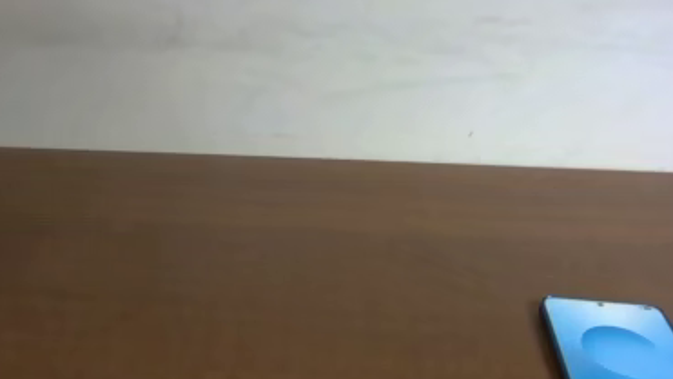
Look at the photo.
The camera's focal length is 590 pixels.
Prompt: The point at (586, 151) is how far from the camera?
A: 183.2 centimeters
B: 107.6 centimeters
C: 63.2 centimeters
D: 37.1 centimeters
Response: C

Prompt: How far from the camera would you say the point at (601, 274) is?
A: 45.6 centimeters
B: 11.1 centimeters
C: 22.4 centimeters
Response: A

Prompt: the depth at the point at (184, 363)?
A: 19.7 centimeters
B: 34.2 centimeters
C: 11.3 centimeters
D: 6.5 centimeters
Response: B

